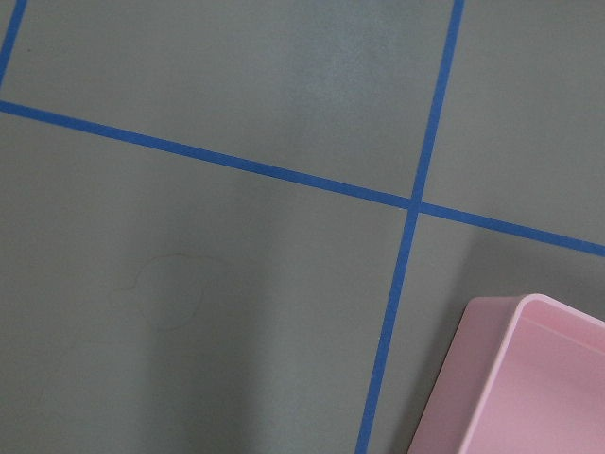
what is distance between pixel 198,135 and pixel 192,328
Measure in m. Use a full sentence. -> In the real scene, pixel 198,135 and pixel 192,328 are separated by 0.175m, point to point.
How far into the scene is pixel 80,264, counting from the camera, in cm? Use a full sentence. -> The distance between the lens and pixel 80,264 is 39.2cm.
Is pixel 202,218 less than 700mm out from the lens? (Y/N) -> Y
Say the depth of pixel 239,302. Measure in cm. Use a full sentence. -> In camera coordinates, pixel 239,302 has a depth of 39.3cm.
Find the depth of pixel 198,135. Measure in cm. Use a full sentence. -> From the lens, pixel 198,135 is about 40.2cm away.
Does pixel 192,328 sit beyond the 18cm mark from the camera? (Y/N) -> Y
